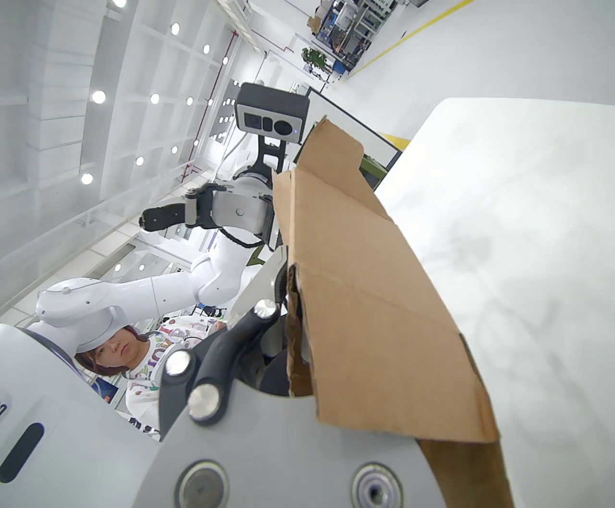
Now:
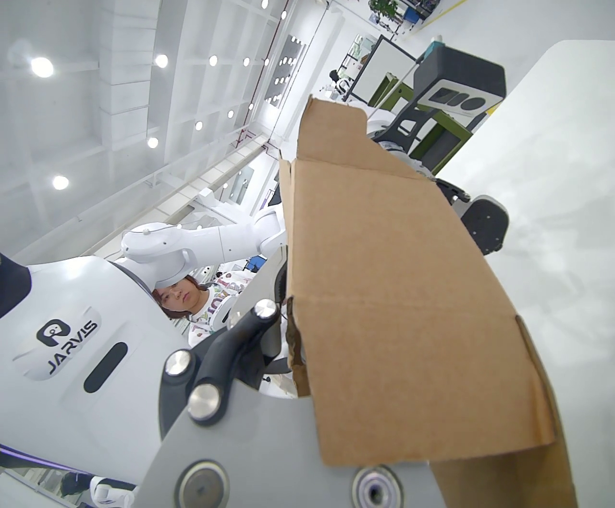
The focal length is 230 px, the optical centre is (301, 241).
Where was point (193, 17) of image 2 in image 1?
[134, 56]
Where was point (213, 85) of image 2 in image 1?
[155, 121]
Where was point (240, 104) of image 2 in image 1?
[184, 140]
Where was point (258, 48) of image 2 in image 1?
[201, 89]
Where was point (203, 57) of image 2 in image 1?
[144, 95]
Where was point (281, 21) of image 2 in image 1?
[223, 66]
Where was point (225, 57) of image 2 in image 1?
[167, 96]
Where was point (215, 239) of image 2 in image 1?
[147, 291]
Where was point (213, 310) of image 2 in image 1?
[154, 362]
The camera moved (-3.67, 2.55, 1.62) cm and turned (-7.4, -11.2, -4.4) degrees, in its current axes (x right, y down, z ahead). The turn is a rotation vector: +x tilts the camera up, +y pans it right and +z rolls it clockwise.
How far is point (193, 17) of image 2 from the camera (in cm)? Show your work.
Match in image 1: (134, 56)
Lens distortion: too large to triangulate
Estimated depth ≈ 375.9 cm
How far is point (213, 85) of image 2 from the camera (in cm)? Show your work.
Match in image 1: (155, 121)
Lens distortion: small
Without the rotation = (155, 121) rotated by (7.4, 11.2, 4.4) degrees = (213, 85)
Parallax in x = 213 − 213 = 0 px, too small to triangulate
Estimated depth ≈ 513.6 cm
